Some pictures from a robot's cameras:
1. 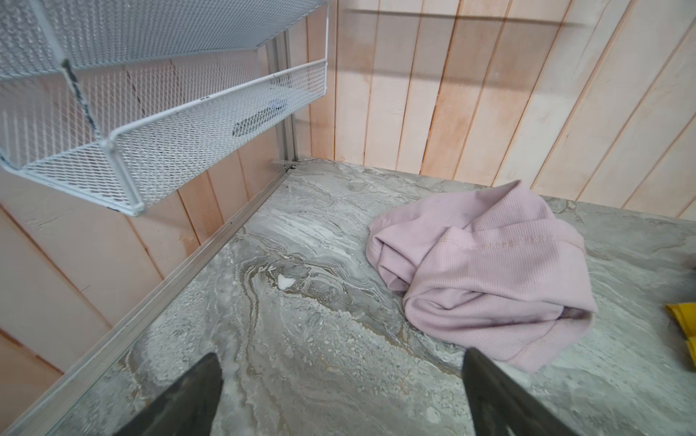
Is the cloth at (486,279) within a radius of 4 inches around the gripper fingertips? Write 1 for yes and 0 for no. 0
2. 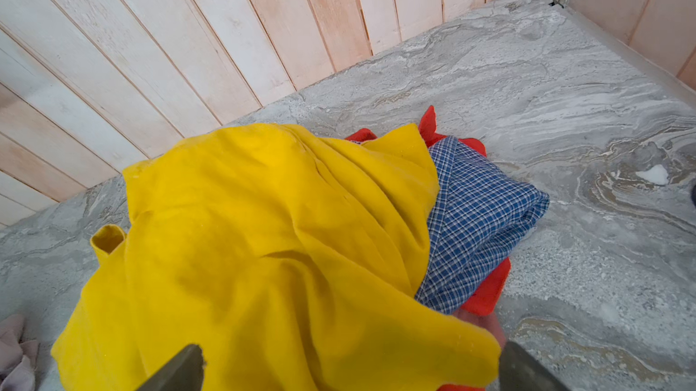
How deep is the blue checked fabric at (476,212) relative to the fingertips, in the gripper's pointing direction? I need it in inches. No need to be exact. 5 inches
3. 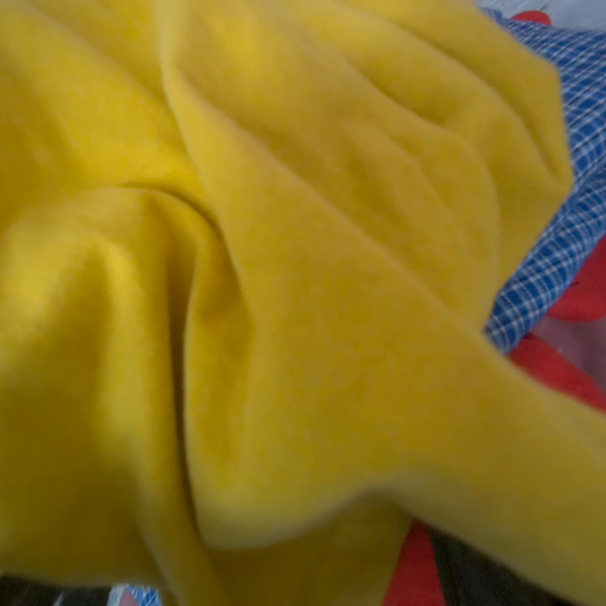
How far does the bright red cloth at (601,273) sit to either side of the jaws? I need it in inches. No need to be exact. Right by 5 inches
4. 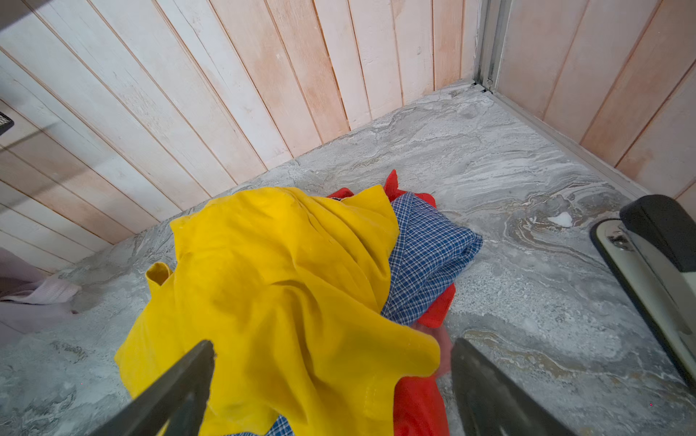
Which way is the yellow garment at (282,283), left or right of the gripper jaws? Left
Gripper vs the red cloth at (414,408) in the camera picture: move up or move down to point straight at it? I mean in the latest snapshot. Down
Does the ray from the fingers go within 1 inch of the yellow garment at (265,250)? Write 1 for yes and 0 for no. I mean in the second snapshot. 0
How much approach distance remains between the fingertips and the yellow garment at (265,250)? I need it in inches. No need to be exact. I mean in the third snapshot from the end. 3 inches
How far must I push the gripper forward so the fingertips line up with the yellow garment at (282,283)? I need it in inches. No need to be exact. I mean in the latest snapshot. 3 inches
